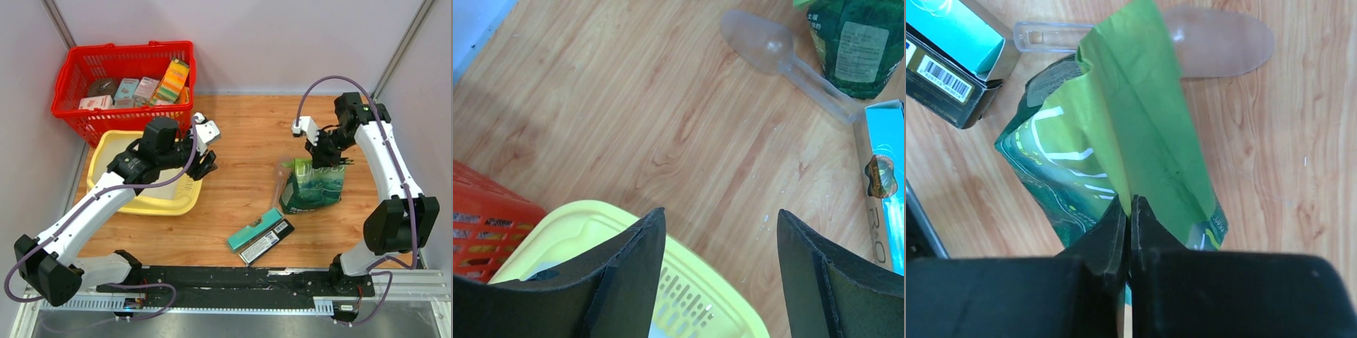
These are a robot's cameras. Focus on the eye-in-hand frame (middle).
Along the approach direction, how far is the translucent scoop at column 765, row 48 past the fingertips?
Around 31.8cm to go.

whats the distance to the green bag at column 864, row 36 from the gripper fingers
Close to 28.0cm.

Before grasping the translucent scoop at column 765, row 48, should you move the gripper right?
yes

